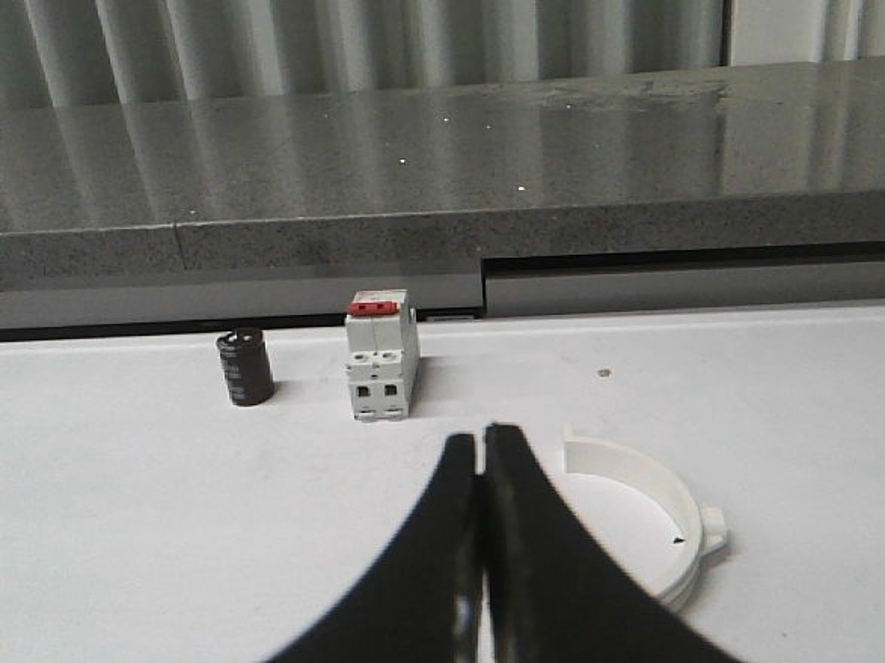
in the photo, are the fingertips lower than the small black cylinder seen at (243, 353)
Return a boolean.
true
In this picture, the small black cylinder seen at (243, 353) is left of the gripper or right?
left
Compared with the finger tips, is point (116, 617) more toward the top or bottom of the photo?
bottom
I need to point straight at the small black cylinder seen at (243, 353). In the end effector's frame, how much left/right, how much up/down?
left by 159 millimetres, down by 143 millimetres
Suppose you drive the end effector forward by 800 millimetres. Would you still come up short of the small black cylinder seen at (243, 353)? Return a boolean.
false
